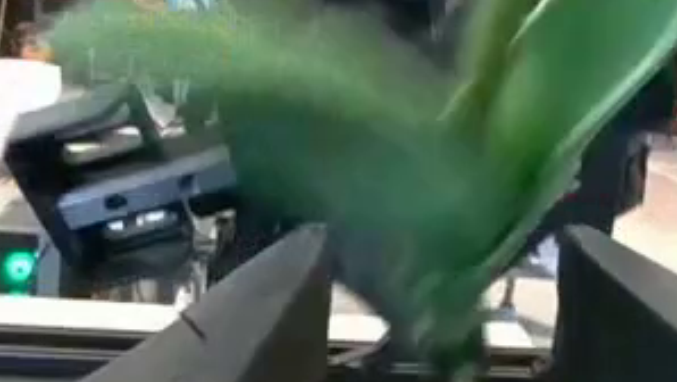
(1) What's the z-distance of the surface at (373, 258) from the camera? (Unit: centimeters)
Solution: 14.2
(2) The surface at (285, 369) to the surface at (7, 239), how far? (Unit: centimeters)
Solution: 241.0
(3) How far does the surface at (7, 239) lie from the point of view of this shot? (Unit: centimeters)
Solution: 227.6
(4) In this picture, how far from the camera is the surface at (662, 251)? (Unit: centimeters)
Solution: 407.1
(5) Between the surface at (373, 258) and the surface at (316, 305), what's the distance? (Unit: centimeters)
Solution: 5.2
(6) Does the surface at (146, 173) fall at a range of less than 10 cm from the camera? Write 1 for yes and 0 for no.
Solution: 0
